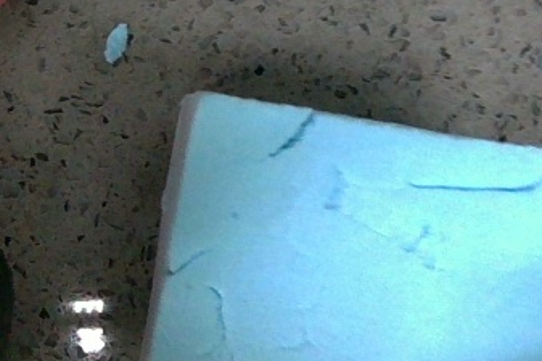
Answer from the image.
The light sky-blue foam cube at (378,331) is located 25 mm from the end effector's fingertips.
